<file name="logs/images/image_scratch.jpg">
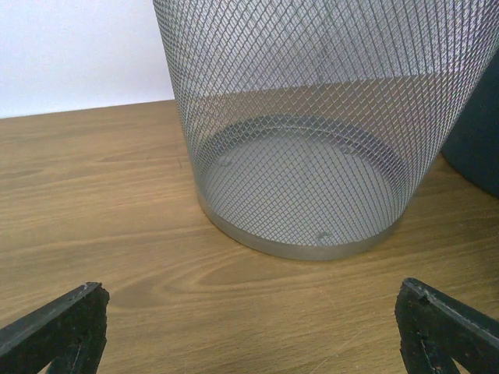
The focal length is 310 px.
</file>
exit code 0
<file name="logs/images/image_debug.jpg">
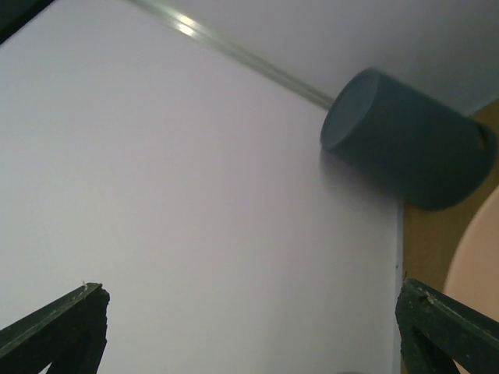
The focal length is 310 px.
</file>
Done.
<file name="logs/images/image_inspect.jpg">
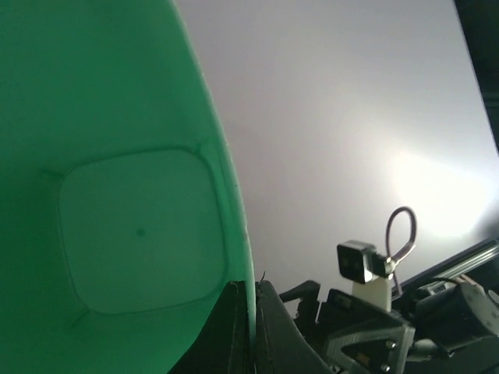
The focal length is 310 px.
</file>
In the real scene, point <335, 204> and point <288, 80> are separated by 29.3 centimetres, point to point.
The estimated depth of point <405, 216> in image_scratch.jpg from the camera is 24.7 centimetres.
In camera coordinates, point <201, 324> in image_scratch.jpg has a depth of 18.0 centimetres.
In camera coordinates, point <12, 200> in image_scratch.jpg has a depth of 26.3 centimetres.
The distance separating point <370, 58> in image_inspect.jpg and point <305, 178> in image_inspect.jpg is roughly 28.2 centimetres.
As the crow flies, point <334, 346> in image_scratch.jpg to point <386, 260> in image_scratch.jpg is 7.7 centimetres.
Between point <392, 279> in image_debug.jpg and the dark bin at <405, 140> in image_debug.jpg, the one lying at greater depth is point <392, 279> in image_debug.jpg.
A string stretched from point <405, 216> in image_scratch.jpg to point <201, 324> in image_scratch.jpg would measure 17.9 centimetres.
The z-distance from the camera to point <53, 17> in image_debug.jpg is 62.3 centimetres.
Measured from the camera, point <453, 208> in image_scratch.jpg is 25.3 centimetres away.
